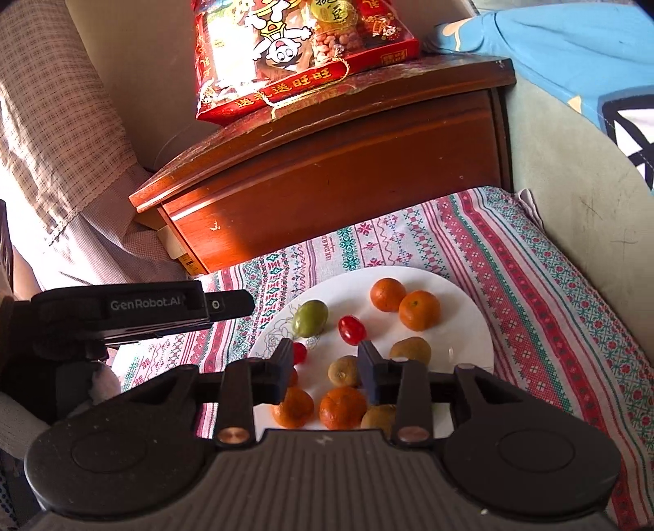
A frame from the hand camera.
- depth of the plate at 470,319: 211 millimetres
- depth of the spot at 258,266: 376 millimetres
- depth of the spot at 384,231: 345 millimetres
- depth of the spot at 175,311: 118 millimetres
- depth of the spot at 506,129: 282 millimetres
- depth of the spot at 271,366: 98 millimetres
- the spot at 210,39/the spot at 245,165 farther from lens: the spot at 210,39
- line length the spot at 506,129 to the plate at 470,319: 242 millimetres
